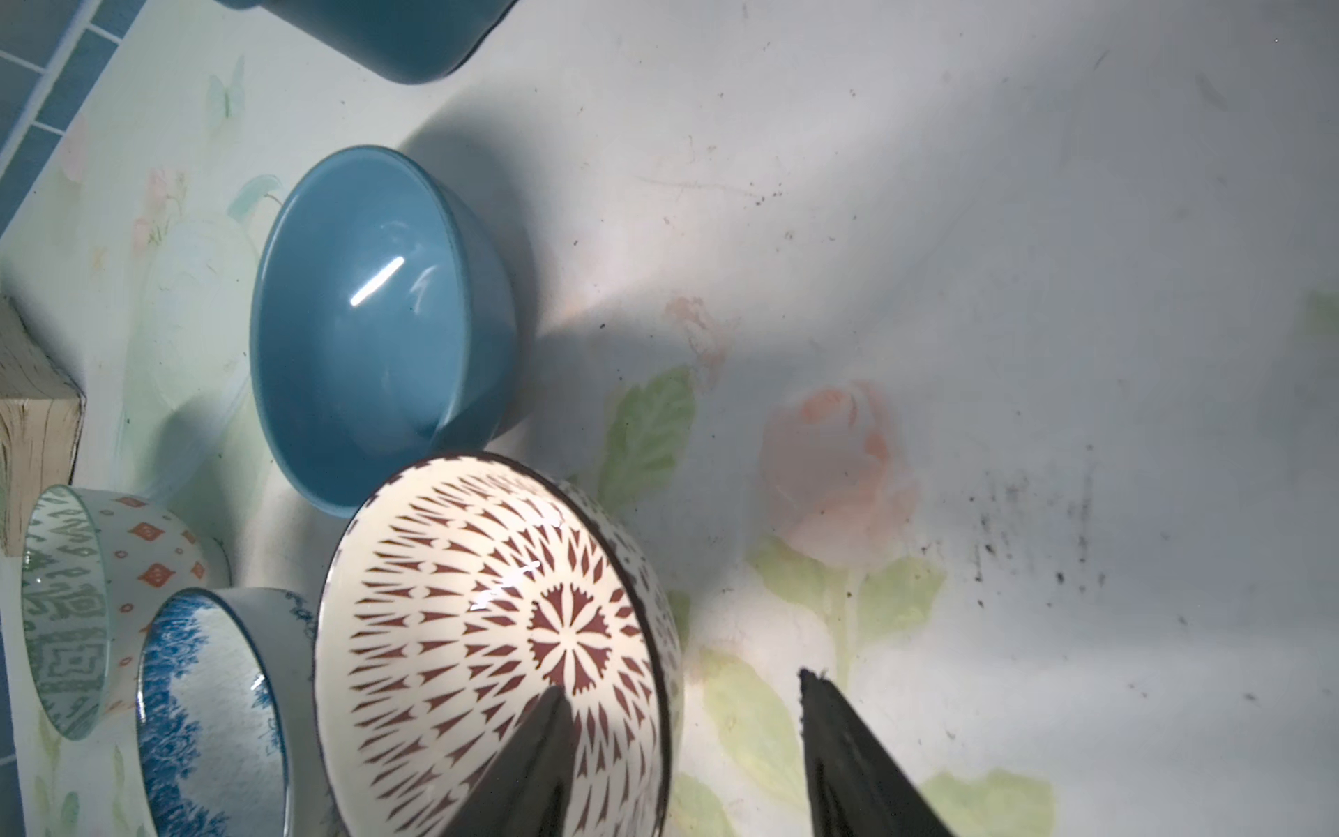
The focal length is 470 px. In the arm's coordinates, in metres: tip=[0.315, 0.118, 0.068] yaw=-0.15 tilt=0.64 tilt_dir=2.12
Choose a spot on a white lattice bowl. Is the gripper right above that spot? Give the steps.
White lattice bowl: pixel (501, 637)
Where the gripper would land: (680, 690)
Offset right in the picture ≈ -0.084 m
Offset up in the picture ≈ -0.018 m (measured parallel to the ground, though from here the point appears above the landing spot)
Picture right, in the arm's axes = (cos(yaw), sin(yaw)) = (cos(-0.15), sin(-0.15)) = (0.989, -0.149)
Picture up, in the arm's axes = (-sin(yaw), cos(yaw)) = (0.149, 0.989)
Move = offset right · picture right + offset up · picture up = -0.084 · (0.989, -0.149) + (-0.018) · (0.149, 0.989) = (-0.086, -0.005) m
Goal = tip + move = (0.315, 0.118) + (-0.086, -0.005) = (0.229, 0.113) m
Length of the move = √((-0.086)² + (-0.005)²) = 0.086 m
Lined up (within 0.02 m)? 0.086 ≥ 0.02, so no
